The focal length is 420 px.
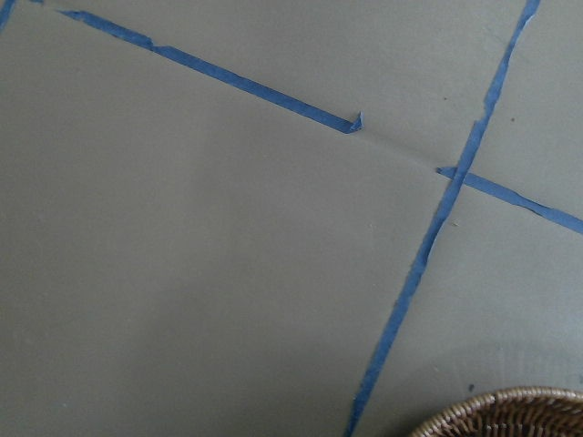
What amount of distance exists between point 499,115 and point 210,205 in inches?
9.39

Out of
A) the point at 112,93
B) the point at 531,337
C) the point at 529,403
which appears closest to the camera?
the point at 529,403

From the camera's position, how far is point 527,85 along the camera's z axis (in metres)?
0.332

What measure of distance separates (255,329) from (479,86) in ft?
0.852

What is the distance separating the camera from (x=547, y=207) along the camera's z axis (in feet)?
1.067

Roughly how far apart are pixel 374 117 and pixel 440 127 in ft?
0.171

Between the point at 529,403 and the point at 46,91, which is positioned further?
the point at 46,91

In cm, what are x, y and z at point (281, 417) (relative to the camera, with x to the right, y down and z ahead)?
(-0.8, 15.3, 32.0)

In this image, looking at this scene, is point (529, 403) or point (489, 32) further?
point (489, 32)

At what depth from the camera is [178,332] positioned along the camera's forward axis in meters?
0.328

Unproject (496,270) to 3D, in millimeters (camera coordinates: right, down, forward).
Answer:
(156, 41, 323)

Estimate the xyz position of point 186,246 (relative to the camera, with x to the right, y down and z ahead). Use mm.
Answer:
(-84, 23, 332)

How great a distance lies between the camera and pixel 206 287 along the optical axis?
12.97 inches

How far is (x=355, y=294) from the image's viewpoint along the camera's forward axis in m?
0.325

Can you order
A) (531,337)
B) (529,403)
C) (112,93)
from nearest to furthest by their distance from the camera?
(529,403)
(531,337)
(112,93)

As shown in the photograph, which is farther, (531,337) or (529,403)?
(531,337)

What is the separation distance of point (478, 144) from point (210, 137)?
0.212m

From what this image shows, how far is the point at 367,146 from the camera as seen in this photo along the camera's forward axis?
0.333m

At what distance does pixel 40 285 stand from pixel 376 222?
27.0cm

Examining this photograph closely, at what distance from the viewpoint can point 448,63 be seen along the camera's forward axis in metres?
0.336

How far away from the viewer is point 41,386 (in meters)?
0.328

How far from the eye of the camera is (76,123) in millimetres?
341

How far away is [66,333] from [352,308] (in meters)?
0.224
